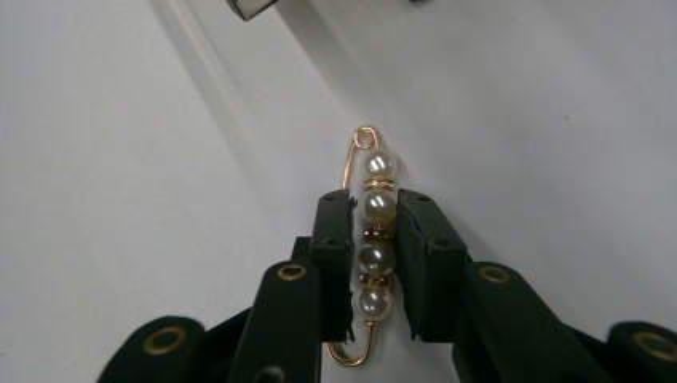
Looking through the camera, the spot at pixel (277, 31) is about 13.1 cm away.
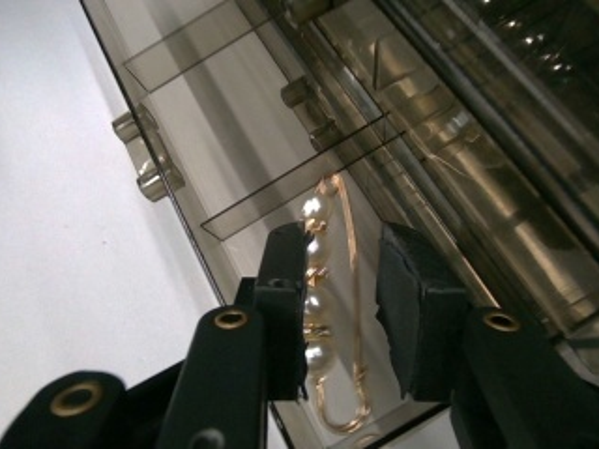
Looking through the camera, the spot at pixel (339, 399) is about 14.5 cm away.
